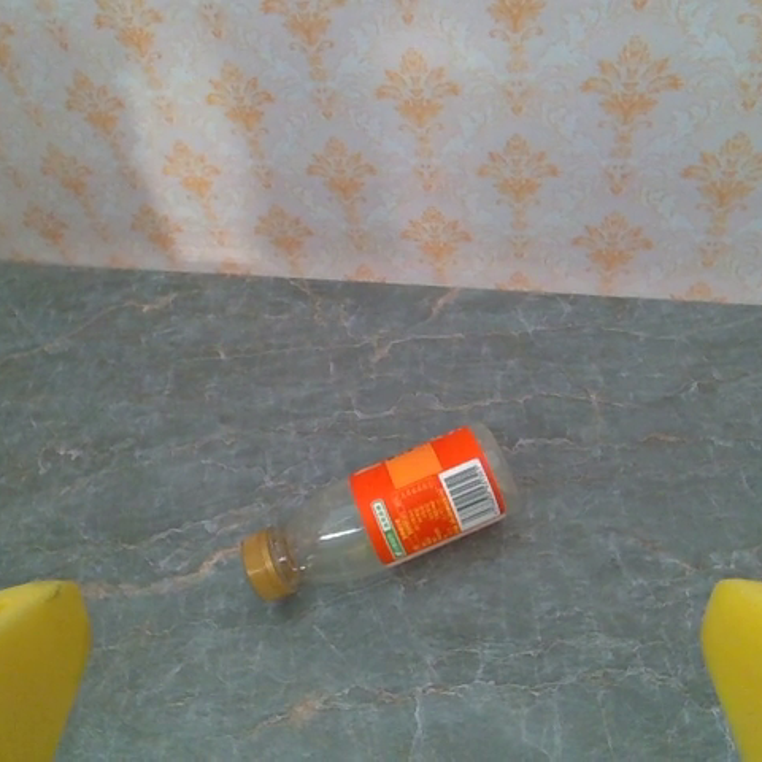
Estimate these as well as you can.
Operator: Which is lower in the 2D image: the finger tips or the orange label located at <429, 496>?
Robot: The finger tips.
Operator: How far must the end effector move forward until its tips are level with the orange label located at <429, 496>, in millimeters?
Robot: About 206 millimeters.
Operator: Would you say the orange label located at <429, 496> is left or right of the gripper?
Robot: Right.
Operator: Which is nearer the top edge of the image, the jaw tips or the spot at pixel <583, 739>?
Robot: The jaw tips.
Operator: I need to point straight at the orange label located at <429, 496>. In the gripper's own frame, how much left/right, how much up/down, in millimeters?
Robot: 20 millimeters to the right and 133 millimeters down.
